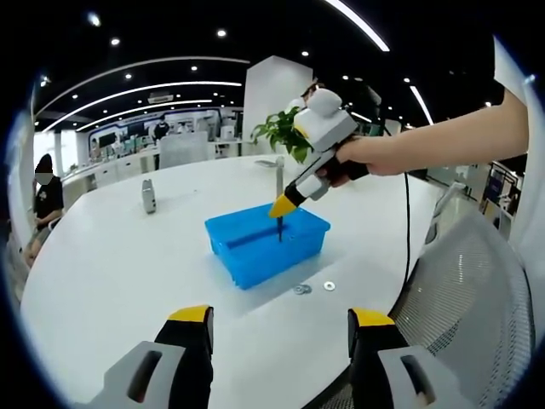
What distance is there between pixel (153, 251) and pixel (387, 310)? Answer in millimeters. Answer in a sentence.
It's about 388mm.
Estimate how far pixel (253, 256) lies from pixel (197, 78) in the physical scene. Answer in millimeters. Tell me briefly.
Looks like 4527mm.
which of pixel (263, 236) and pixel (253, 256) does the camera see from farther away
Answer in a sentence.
Pixel (263, 236) lies farther out.
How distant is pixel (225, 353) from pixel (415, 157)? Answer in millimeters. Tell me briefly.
~308mm
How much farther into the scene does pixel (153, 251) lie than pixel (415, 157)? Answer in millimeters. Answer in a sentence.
I'd say 98mm.
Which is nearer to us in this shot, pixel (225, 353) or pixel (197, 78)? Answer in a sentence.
That would be pixel (225, 353).
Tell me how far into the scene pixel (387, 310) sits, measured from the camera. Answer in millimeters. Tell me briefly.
Around 194mm.
